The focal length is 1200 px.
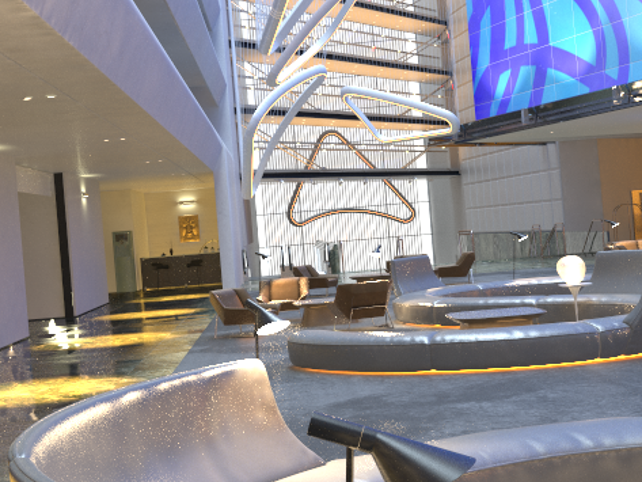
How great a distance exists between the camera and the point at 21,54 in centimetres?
1091

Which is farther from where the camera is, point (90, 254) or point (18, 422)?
point (90, 254)

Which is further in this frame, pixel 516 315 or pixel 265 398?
pixel 516 315

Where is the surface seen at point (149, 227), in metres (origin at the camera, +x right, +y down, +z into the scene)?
(-6.45, -0.51, 45.01)

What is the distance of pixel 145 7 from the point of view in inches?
1024

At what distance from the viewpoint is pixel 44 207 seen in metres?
28.2

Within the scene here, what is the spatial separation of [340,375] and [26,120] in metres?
6.14

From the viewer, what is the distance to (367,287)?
1833 centimetres

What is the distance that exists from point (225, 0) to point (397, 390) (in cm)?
3942

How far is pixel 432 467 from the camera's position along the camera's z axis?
2.28 m

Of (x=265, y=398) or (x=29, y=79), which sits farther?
(x=29, y=79)

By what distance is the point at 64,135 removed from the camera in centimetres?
1907

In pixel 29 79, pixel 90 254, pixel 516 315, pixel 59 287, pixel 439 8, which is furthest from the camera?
pixel 439 8

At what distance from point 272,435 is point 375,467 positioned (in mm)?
559

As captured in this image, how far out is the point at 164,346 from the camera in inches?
730

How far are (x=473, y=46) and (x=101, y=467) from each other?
39643 millimetres

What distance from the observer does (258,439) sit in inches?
242

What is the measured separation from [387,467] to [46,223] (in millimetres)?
26703

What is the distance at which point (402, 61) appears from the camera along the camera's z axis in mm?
57926

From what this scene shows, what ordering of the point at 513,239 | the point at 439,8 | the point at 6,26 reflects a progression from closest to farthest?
the point at 6,26, the point at 513,239, the point at 439,8

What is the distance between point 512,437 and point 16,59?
21.5 ft

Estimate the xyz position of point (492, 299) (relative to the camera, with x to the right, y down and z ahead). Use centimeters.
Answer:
(245, 84, 1748)

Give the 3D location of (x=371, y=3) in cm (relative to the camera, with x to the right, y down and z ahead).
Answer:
(229, -1095, 5557)
